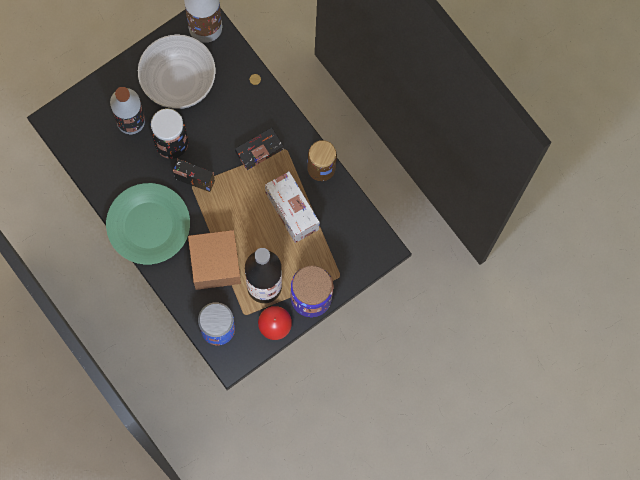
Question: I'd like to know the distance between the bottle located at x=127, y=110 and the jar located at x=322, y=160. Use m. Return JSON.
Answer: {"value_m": 0.4}

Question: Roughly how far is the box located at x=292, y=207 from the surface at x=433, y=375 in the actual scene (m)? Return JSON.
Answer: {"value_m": 1.1}

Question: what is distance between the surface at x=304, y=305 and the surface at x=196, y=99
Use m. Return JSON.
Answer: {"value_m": 0.5}

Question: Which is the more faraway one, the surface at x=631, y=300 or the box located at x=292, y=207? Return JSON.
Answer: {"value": "surface at x=631, y=300"}

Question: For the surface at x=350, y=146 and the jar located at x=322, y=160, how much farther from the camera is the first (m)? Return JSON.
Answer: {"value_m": 1.1}

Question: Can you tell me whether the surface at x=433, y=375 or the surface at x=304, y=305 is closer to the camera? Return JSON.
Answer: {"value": "surface at x=304, y=305"}

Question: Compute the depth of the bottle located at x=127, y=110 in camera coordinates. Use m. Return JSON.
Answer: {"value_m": 3.3}

